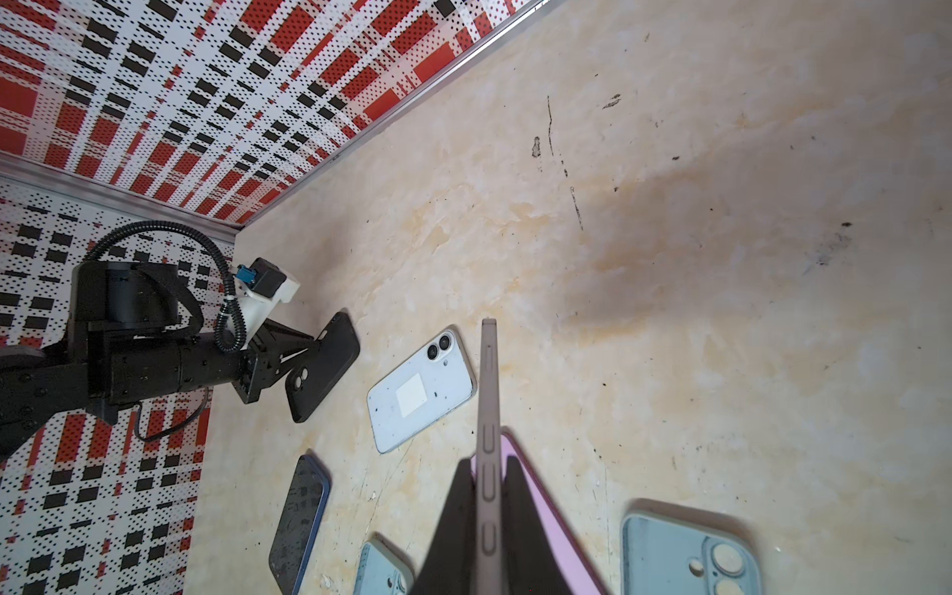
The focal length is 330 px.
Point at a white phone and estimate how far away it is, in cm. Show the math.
Pixel: (431, 383)
Opposite edges: (400, 365), (436, 420)
Apparent size = sqrt((436 - 400)**2 + (420 - 365)**2) = 66 px
True size ~ 7.2 cm
Distance from the camera = focal length * true size / apparent size = 330 * 7.2 / 66 = 36.0 cm
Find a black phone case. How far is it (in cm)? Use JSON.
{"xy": [325, 362], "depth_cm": 45.1}
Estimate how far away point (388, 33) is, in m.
0.44
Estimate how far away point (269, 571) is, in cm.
44.6
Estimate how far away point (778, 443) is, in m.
0.20
